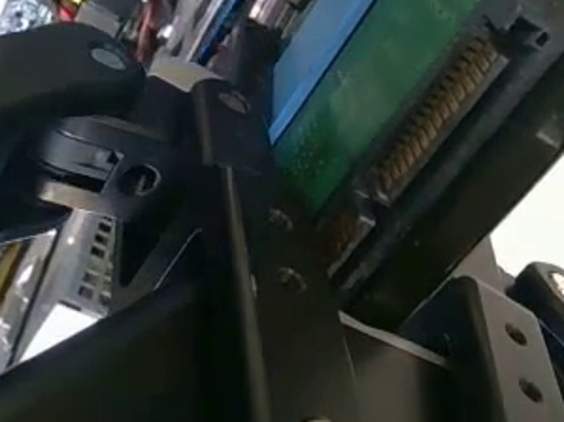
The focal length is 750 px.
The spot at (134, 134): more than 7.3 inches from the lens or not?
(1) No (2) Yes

(1) No

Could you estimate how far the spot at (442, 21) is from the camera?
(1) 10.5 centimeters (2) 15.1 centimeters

(1) 10.5 centimeters

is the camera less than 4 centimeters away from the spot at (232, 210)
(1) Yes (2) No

(2) No

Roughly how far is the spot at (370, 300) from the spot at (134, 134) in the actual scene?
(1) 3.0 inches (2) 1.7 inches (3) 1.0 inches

(2) 1.7 inches

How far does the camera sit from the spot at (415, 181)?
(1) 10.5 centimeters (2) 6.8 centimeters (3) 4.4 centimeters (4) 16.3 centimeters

(1) 10.5 centimeters

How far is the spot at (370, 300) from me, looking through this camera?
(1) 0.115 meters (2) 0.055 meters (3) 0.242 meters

(1) 0.115 meters

